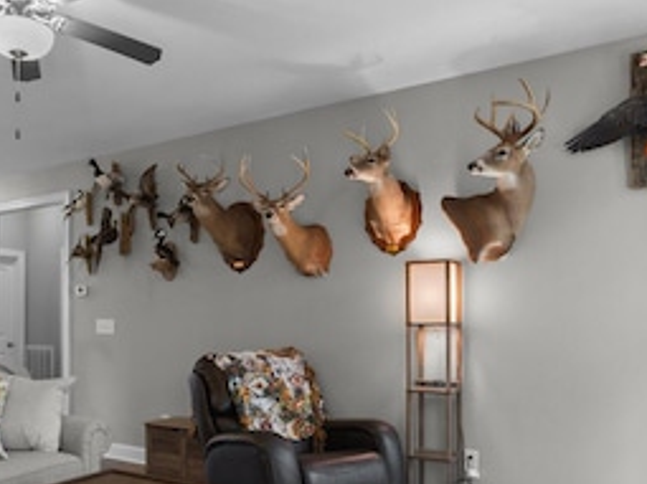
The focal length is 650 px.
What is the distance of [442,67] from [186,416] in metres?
2.74

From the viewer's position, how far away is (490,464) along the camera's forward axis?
3585mm

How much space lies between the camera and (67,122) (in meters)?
4.42

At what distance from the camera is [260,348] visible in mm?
4356

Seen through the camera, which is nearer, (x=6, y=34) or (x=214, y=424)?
(x=6, y=34)

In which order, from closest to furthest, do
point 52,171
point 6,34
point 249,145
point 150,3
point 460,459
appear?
point 6,34 → point 150,3 → point 460,459 → point 249,145 → point 52,171

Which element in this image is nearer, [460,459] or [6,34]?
[6,34]

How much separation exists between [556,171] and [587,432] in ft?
4.37

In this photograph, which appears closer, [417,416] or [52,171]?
[417,416]

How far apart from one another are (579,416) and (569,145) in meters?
1.35

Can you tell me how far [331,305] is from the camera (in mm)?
4143

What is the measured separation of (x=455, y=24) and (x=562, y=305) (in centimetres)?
148

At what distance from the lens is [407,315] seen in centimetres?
366

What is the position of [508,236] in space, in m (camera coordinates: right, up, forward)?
(0.91, -0.01, 3.62)

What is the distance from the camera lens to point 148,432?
13.6 ft

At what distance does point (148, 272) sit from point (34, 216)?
3.28m

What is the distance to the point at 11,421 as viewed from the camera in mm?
2959

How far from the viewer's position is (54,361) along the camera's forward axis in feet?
22.1

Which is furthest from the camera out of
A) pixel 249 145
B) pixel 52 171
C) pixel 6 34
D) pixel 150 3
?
pixel 52 171

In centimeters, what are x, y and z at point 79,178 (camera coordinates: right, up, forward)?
(-204, 51, 525)

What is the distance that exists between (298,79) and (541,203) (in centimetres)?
149

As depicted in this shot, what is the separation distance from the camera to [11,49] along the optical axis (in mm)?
2450

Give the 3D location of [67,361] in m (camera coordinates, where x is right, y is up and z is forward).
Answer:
(-2.15, -1.00, 5.08)
